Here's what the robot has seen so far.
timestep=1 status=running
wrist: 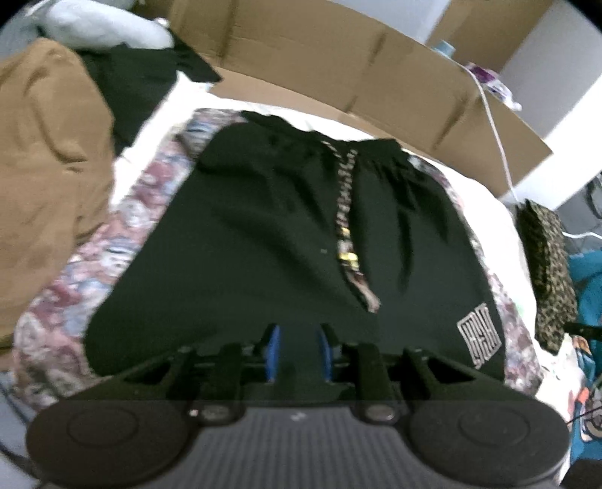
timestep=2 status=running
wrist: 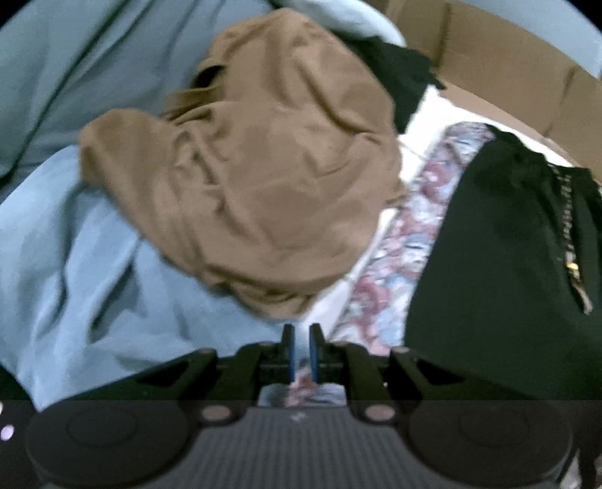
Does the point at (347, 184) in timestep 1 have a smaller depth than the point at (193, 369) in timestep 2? no
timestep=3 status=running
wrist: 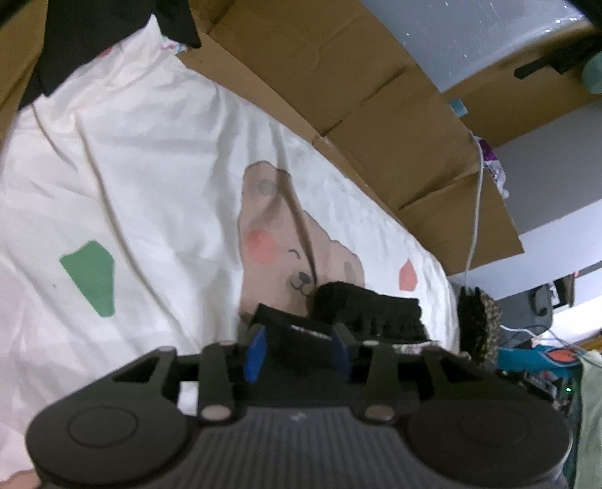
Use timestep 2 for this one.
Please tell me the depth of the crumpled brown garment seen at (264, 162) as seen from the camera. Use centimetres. 28
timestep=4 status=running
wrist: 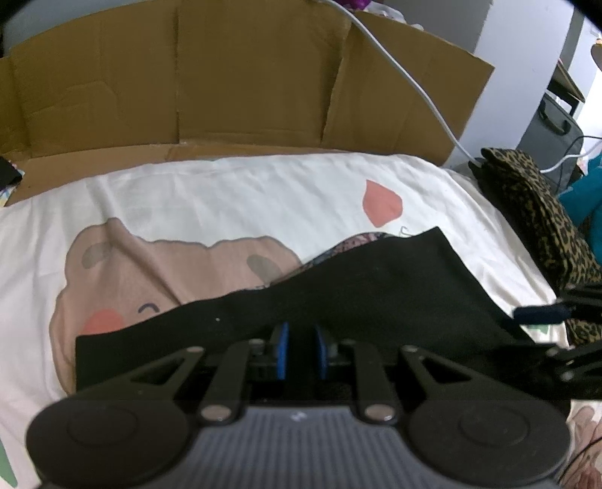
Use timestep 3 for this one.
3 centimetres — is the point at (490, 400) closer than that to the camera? no
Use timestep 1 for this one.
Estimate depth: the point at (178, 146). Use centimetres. 28
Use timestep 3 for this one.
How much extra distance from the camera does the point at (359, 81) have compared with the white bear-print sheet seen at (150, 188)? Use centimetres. 15
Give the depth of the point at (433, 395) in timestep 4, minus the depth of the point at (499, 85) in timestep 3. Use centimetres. -40
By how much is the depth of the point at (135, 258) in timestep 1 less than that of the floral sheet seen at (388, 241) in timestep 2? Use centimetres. 4
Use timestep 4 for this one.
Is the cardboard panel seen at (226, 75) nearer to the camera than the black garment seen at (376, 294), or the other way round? black garment
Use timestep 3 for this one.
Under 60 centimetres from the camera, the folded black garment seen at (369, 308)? yes
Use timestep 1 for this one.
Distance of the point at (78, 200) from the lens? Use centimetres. 21
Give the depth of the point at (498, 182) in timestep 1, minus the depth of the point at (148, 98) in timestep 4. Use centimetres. 21
